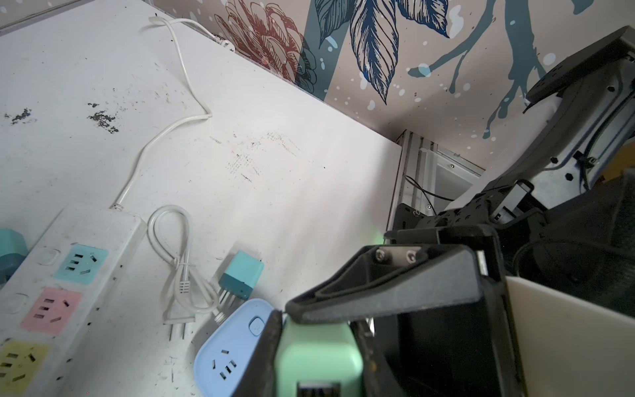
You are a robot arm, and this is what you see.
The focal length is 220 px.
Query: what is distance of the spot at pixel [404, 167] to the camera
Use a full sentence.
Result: The distance between the camera and the spot at pixel [404, 167] comes out to 49.0 centimetres.
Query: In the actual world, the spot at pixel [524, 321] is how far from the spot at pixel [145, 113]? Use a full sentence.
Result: The spot at pixel [524, 321] and the spot at pixel [145, 113] are 49.6 centimetres apart.
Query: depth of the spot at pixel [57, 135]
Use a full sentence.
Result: The spot at pixel [57, 135] is at a depth of 31.5 centimetres.
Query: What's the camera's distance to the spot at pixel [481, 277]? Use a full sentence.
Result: Along the camera's viewing axis, the spot at pixel [481, 277] is 10.1 centimetres out.
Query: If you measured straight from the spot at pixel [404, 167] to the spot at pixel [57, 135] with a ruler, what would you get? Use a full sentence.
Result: The distance from the spot at pixel [404, 167] to the spot at pixel [57, 135] is 58.9 centimetres.
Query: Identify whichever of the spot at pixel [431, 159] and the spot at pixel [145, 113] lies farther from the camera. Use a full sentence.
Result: Ranking the spot at pixel [431, 159] and the spot at pixel [145, 113] by depth, the farther comes out as the spot at pixel [431, 159].
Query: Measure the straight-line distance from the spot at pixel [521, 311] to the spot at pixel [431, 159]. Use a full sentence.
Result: The estimated distance from the spot at pixel [431, 159] to the spot at pixel [521, 311] is 48.6 centimetres.
